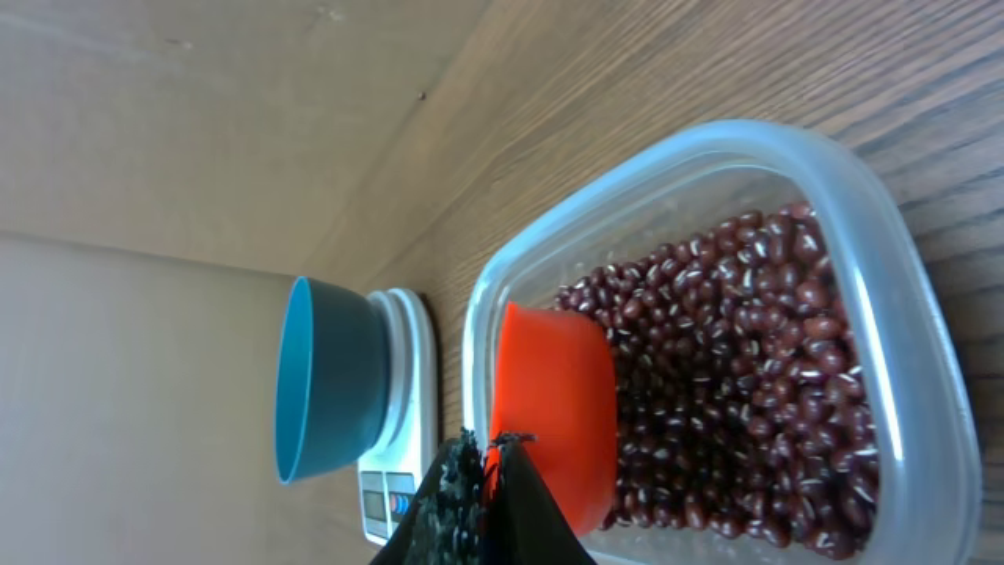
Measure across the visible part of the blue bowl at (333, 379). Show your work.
Actual size: about 13.9 cm
Edge pixels: (327, 471), (338, 287)
Apparent size = sqrt((338 - 327)^2 + (471 - 287)^2) = 184 px
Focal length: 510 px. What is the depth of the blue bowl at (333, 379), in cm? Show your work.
Depth = focal length * actual size / apparent size = 510 * 13.9 / 184 = 38.5 cm
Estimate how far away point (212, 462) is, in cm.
105.6
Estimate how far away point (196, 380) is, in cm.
106.5
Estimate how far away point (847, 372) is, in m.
0.115
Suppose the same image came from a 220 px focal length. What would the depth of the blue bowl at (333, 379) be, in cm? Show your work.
Depth = focal length * actual size / apparent size = 220 * 13.9 / 184 = 16.6 cm
